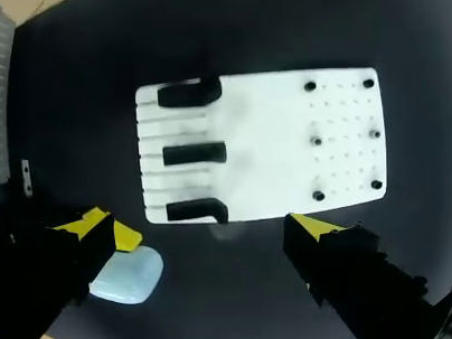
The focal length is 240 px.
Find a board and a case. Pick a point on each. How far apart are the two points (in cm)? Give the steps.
Board: at (279, 137), depth ≈ 24.5 cm
Case: at (128, 274), depth ≈ 11.2 cm
Difference in the image plane ≈ 14.4 cm
Depth difference = 24.5 - 11.2 = 13.3 cm
Straight-line distance = sqrt(difference in the image plane^2 + depth difference^2) = sqrt(14.4^2 + 13.3^2) = 19.6 cm
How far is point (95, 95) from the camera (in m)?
0.28
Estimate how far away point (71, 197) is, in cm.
28.0
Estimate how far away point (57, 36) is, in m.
0.29
